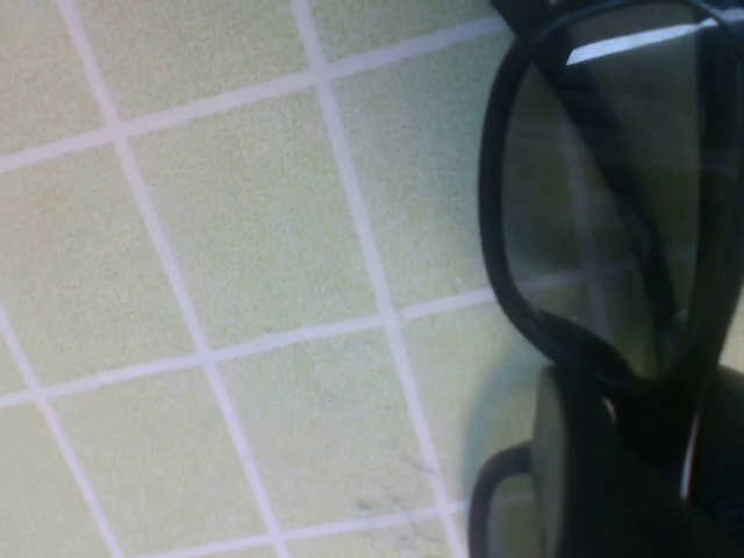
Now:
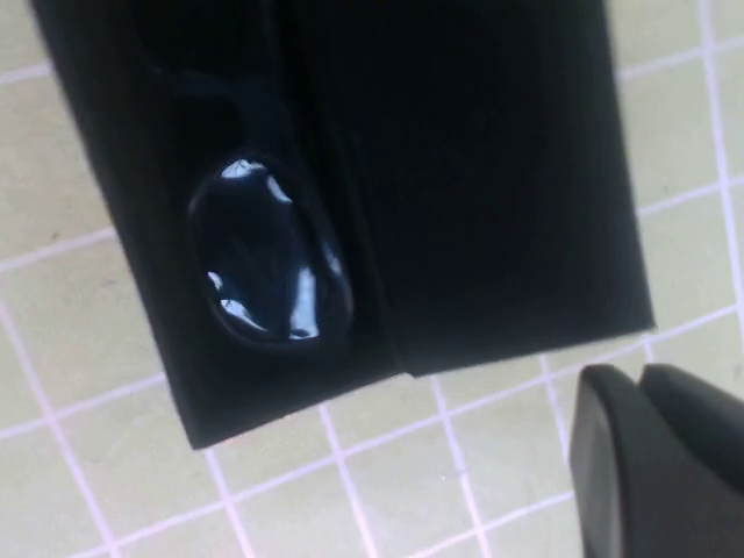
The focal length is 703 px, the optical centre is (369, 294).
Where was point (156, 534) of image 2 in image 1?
out of view
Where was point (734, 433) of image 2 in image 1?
on the gripper
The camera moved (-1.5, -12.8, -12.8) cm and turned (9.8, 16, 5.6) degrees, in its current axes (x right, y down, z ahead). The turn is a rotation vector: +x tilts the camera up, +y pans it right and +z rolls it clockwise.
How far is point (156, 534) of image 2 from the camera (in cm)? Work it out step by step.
In image 1: out of view, so can't triangulate
Depth ≈ 24.0 cm
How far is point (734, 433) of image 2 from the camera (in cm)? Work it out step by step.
In image 1: it moves with the camera, so can't triangulate
Depth ≈ 9.3 cm
